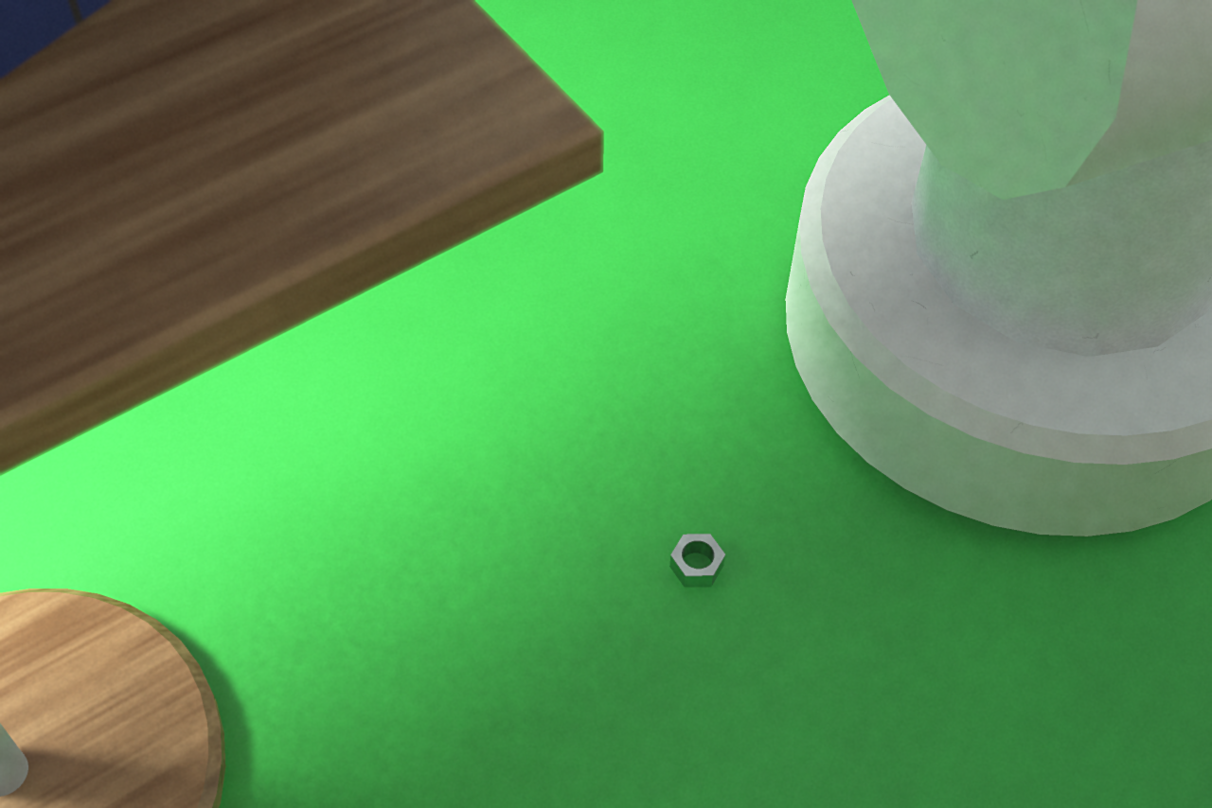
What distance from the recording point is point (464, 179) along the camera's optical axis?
153 mm

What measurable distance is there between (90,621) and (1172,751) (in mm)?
210

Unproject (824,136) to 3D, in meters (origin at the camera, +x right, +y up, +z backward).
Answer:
(0.055, 0.068, -0.389)

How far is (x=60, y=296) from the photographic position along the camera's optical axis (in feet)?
0.472

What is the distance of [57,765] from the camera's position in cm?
28.1

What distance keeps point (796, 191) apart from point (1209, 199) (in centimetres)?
12.3

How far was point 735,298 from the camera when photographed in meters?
0.358

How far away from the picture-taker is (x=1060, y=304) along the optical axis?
29.5 centimetres

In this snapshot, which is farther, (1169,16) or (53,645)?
(53,645)

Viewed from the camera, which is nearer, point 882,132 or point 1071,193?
point 1071,193

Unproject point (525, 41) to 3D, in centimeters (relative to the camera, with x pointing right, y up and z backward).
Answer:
(-2.1, 9.6, -40.8)

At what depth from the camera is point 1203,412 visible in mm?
298

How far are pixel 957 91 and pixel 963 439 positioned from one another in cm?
7.4

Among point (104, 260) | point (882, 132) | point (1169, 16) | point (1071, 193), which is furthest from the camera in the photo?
point (882, 132)

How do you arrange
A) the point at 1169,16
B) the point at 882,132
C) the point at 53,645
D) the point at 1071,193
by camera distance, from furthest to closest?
the point at 882,132 > the point at 53,645 > the point at 1071,193 > the point at 1169,16

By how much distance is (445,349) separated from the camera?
1.140 ft

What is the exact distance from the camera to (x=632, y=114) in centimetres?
39.2

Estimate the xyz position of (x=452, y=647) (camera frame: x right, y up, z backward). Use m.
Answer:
(-0.030, -0.048, -0.304)

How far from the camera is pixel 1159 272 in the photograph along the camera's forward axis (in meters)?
0.286

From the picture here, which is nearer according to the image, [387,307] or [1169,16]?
[1169,16]

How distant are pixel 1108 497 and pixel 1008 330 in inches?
1.51

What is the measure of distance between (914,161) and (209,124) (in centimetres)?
21.0

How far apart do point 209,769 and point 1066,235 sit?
18.5cm
